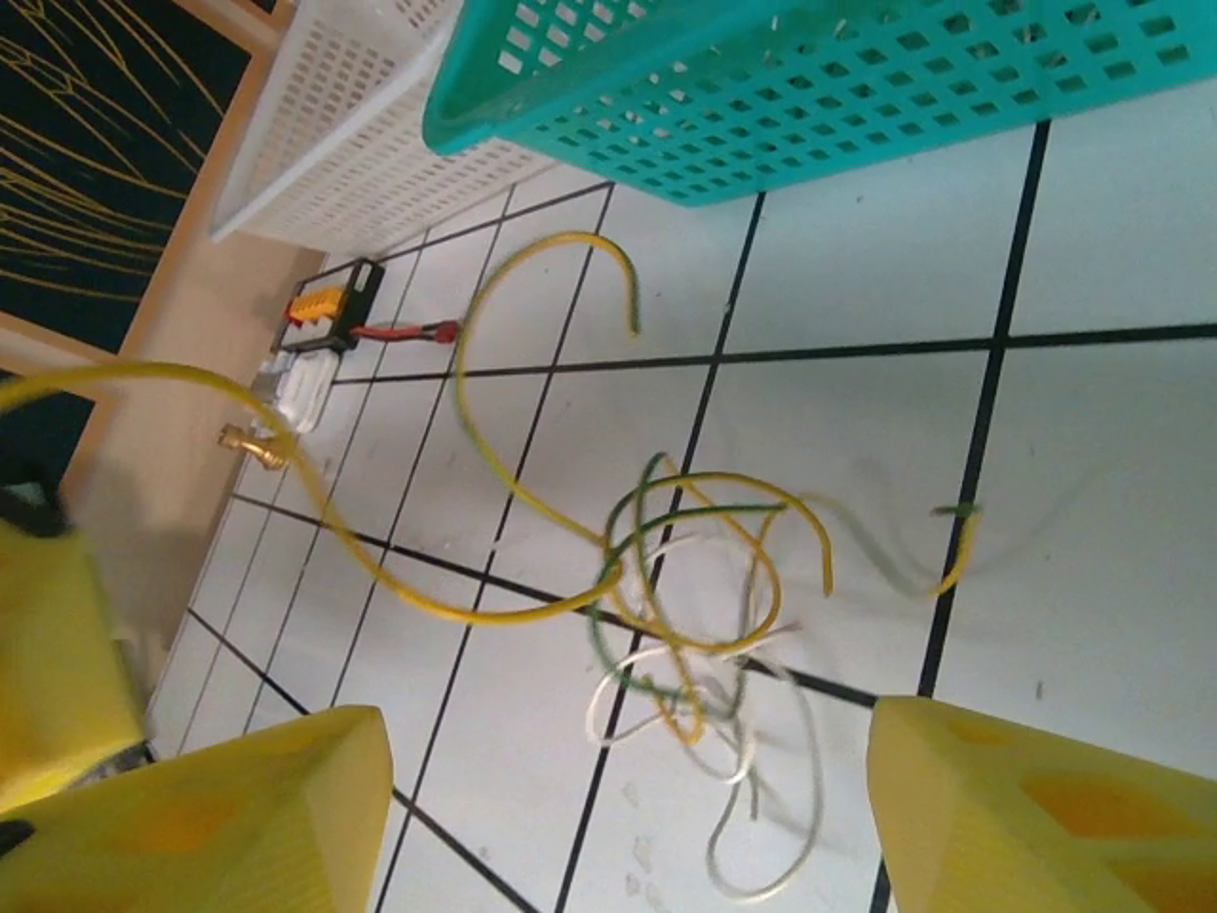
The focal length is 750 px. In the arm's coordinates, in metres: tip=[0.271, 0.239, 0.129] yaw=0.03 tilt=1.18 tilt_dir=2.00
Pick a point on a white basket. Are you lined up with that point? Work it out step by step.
White basket: at (335, 172)
Where the gripper would land if lowered vertically: (992, 816)
Offset right in the image ~ -0.222 m
Offset up in the image ~ 0.335 m
Image right, in the arm's axes = (cos(yaw), sin(yaw)) = (cos(0.03), sin(0.03)) = (1.000, 0.030)
Image up, in the arm's axes = (-sin(yaw), cos(yaw)) = (-0.030, 1.000)
Move = offset right * image right + offset up * image up = -0.222 * (1.000, 0.030) + 0.335 * (-0.030, 1.000) = (-0.232, 0.328) m
Goal = tip + move = (0.271, 0.239) + (-0.232, 0.328) = (0.039, 0.567) m
Distance to move = sqrt((-0.232)**2 + 0.328**2) = 0.402 m
Lined up (within 0.02 m)? 0.402 >= 0.02, so no
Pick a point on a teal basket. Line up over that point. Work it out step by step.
Teal basket: at (695, 103)
Where the gripper would land if lowered vertically: (992, 816)
Offset right in the image ~ -0.004 m
Offset up in the image ~ 0.184 m
Image right, in the arm's axes = (cos(yaw), sin(yaw)) = (cos(0.03), sin(0.03)) = (1.000, 0.030)
Image up, in the arm's axes = (-sin(yaw), cos(yaw)) = (-0.030, 1.000)
Move = offset right * image right + offset up * image up = -0.004 * (1.000, 0.030) + 0.184 * (-0.030, 1.000) = (-0.010, 0.184) m
Goal = tip + move = (0.271, 0.239) + (-0.010, 0.184) = (0.261, 0.423) m
Distance to move = sqrt((-0.010)**2 + 0.184**2) = 0.184 m
Lined up before the move (within 0.02 m)? 0.184 >= 0.02, so no
